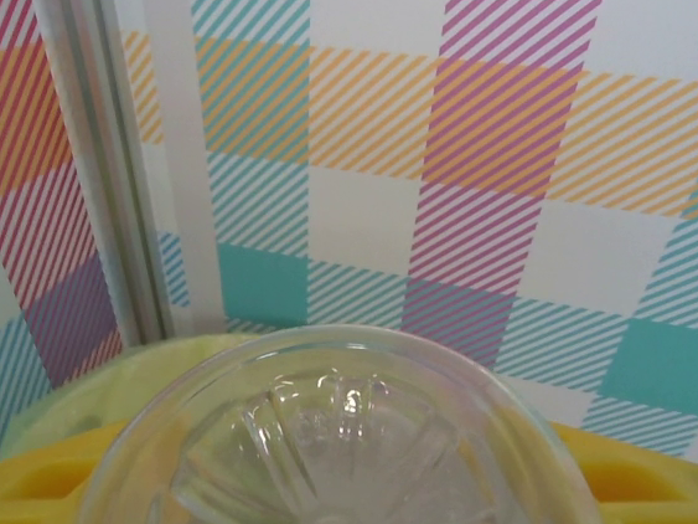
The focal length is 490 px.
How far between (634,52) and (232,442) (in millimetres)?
319

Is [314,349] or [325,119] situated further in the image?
[325,119]

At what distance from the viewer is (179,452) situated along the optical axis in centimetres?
7.2

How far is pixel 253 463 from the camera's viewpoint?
0.076 metres

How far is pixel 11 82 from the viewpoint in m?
0.306

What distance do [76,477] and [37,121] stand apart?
1.139 feet

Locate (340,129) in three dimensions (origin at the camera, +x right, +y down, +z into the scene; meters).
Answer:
(-0.006, -0.097, 0.355)

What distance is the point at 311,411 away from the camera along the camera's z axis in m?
0.082

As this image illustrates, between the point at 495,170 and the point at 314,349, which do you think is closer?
the point at 314,349

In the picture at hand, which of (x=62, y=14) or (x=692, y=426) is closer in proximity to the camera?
(x=62, y=14)

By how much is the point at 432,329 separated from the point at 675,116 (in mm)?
237

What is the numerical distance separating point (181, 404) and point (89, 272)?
15.39 inches

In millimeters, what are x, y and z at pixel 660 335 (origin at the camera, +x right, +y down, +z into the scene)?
(241, 57, 384)

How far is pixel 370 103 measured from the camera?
0.340 m

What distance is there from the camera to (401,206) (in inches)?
14.86

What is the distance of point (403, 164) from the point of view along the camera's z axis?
0.358 metres

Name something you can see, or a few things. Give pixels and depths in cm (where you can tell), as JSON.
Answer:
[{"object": "clear bottle", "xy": [340, 448]}, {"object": "yellow-green bag", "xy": [81, 380], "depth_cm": 34.7}, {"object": "checked wall", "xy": [500, 138], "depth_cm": 33.2}]

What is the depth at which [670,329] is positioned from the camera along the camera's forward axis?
14.92 inches
